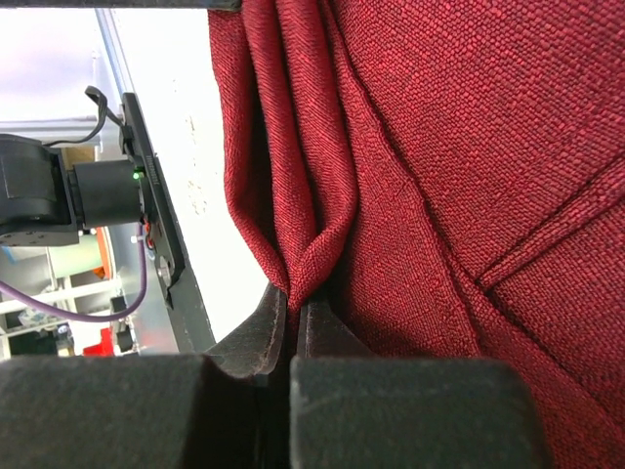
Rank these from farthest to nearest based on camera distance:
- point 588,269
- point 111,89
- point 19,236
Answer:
1. point 111,89
2. point 19,236
3. point 588,269

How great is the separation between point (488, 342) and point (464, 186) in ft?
0.118

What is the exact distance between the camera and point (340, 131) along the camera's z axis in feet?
0.363

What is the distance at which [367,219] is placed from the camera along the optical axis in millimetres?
112

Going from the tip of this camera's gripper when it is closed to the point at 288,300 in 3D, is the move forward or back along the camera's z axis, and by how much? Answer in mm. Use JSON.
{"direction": "back", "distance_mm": 31}

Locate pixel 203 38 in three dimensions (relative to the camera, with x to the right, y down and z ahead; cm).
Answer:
(-6.2, -11.0, 21.1)

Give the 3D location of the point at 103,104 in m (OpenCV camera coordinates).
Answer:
(-0.211, -0.132, 0.378)

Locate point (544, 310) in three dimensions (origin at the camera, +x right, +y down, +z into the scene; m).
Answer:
(0.047, 0.015, 0.078)

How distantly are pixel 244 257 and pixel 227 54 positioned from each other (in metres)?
0.122

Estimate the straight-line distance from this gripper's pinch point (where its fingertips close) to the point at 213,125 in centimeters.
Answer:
12.3

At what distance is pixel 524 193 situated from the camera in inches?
3.04

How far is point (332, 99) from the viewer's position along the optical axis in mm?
110

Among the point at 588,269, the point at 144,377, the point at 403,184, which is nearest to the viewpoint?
the point at 144,377

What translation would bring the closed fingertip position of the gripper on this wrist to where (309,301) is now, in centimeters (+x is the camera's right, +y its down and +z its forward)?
(0.4, 0.0, -3.3)

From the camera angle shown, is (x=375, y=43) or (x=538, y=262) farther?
(x=375, y=43)

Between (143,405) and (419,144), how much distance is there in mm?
84

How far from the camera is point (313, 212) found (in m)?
0.121

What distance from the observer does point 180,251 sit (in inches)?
13.44

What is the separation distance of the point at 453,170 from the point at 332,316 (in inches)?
1.89

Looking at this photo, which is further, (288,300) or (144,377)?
(288,300)

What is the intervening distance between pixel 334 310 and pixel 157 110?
0.268 metres

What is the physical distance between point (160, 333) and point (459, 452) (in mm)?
517

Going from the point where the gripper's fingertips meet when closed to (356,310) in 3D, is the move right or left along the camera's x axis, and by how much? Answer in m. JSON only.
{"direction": "right", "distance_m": 0.019}

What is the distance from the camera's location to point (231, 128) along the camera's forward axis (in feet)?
0.404

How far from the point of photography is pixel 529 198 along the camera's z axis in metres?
0.076

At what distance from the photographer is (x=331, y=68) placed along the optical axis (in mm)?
111

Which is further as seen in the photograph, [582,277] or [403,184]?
[403,184]
